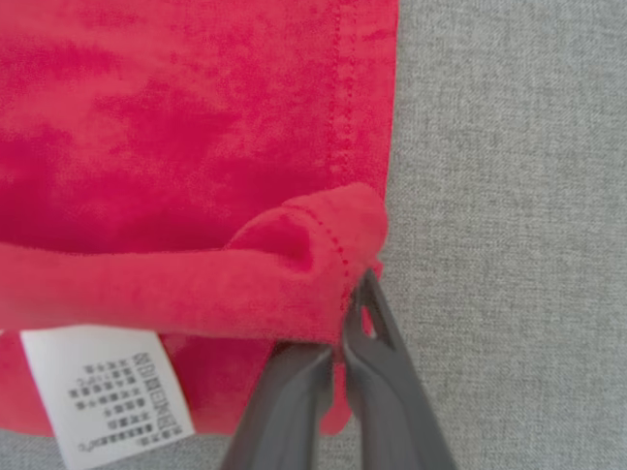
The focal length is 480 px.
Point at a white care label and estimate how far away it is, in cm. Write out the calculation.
Pixel: (108, 392)
Opposite edges: (87, 328), (132, 456)
Apparent size = √((132 - 87)² + (456 - 328)²) = 136 px
Actual size ≈ 2.7 cm
Depth = focal length · actual size / apparent size = 480 · 2.7 / 136 = 9.5 cm
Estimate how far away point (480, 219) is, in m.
0.139
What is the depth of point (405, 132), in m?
0.138
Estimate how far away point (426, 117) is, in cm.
13.9
